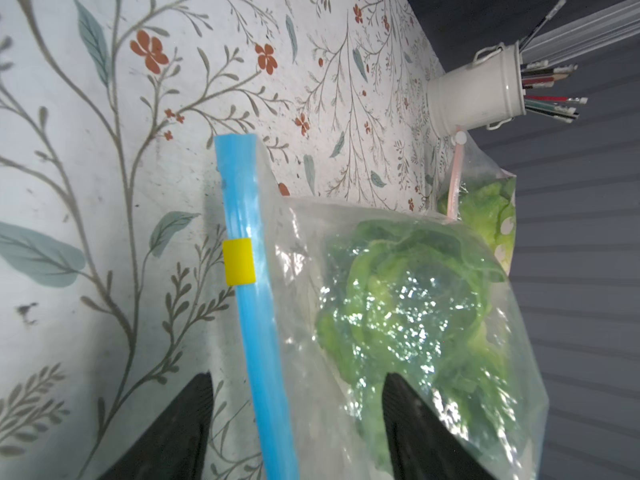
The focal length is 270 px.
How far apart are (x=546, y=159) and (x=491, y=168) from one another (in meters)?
0.32

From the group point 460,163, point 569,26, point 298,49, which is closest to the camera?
point 298,49

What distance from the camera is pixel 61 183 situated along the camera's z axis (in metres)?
0.09

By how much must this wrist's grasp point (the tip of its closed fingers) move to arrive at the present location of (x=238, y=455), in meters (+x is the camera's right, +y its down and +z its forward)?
(-0.037, 0.056, 0.044)

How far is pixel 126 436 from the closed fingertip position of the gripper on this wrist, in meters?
0.07

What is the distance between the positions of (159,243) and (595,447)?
0.73 m

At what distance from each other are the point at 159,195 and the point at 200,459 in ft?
0.31

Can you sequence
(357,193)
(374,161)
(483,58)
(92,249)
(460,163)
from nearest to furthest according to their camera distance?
1. (92,249)
2. (357,193)
3. (374,161)
4. (460,163)
5. (483,58)

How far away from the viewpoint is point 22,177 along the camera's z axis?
8.2 cm

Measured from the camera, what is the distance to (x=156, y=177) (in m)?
0.12

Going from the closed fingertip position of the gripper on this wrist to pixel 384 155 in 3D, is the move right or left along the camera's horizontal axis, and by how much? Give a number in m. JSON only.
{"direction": "right", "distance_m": 0.075}

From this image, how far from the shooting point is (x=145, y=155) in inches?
4.39

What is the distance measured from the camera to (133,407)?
10.4 centimetres

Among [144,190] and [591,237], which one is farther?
[591,237]

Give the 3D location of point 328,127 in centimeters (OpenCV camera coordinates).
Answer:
(0.6, -8.6, 22.1)

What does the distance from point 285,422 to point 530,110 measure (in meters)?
0.48

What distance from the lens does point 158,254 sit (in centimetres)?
11.4

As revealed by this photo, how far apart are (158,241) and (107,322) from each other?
0.04 m

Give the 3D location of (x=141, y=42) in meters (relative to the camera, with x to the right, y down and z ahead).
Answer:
(-0.079, -0.081, 0.112)

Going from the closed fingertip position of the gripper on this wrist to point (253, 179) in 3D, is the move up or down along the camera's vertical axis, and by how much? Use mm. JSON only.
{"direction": "up", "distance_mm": 68}

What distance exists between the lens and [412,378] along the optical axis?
0.15 meters

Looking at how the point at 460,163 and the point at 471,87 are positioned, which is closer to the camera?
the point at 460,163

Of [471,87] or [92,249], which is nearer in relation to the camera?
[92,249]

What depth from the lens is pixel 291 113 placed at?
0.19 m

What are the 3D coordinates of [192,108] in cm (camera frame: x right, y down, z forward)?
(-6.4, -6.1, 12.9)

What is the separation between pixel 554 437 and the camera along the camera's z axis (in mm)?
529

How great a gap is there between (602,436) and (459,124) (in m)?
0.54
